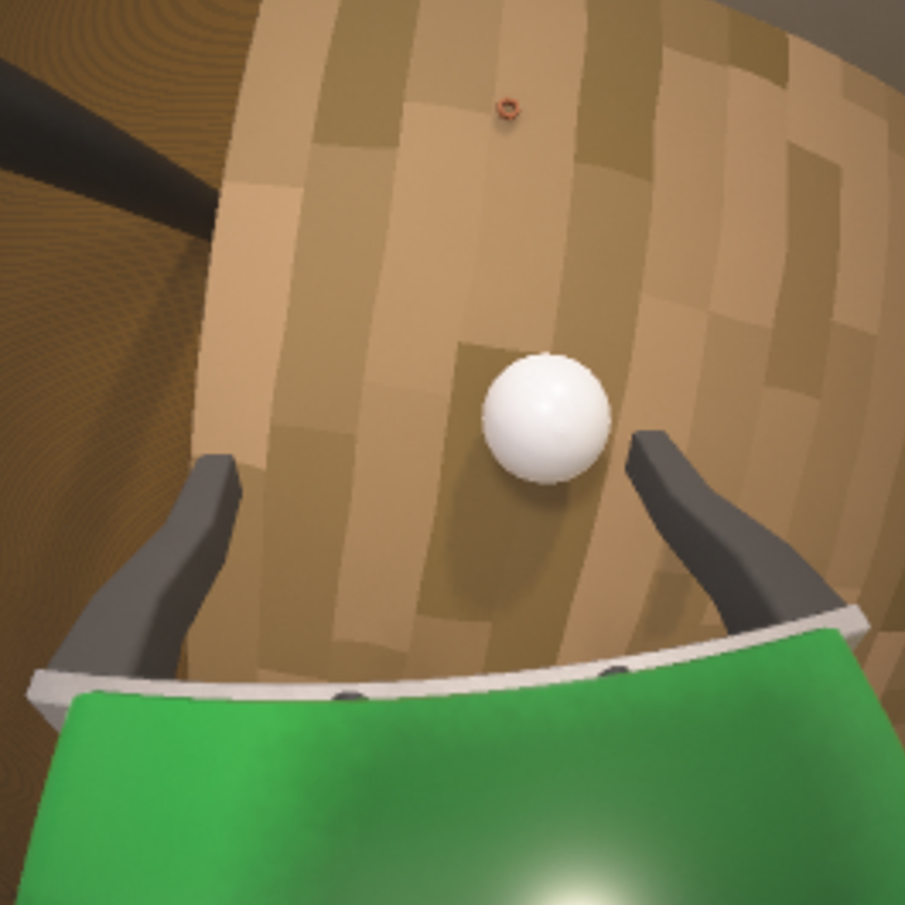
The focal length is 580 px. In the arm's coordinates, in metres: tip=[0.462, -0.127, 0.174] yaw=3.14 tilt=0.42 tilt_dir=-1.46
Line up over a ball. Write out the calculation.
Ball: at (548, 418)
Spot straight below the gripper: (422, 374)
Offset right in the image: about 0.061 m
Offset up in the image: about -0.018 m
Image right, in the arm's axes = (cos(yaw), sin(yaw)) = (cos(3.14), sin(3.14)) = (-1.000, 0.002)
Image up, in the arm's axes = (-sin(yaw), cos(yaw)) = (-0.002, -1.000)
Move = offset right * image right + offset up * image up = 0.061 * (-1.000, 0.002) + (-0.018) * (-0.002, -1.000) = (-0.061, 0.018) m
Target = tip + move = (0.462, -0.127) + (-0.061, 0.018) = (0.401, -0.109) m
Length of the move = sqrt((-0.061)^2 + 0.018^2) = 0.064 m
Lined up before moving (within 0.02 m)? 0.064 >= 0.02, so no
